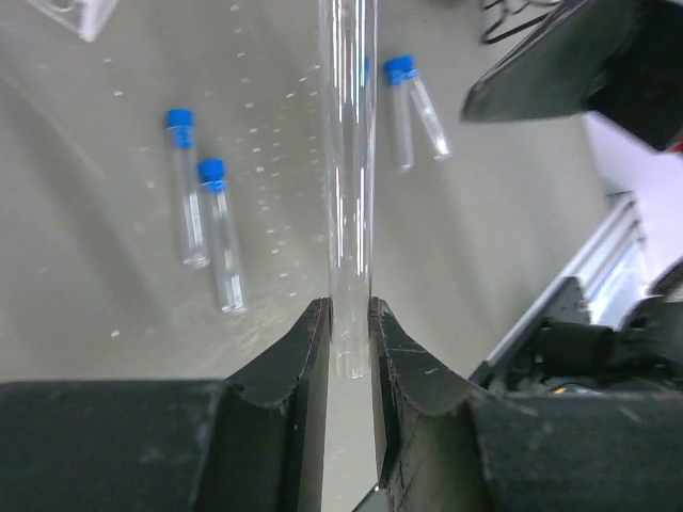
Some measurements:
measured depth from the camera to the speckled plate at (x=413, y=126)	Not in the image.
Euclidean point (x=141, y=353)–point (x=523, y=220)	0.369 m.
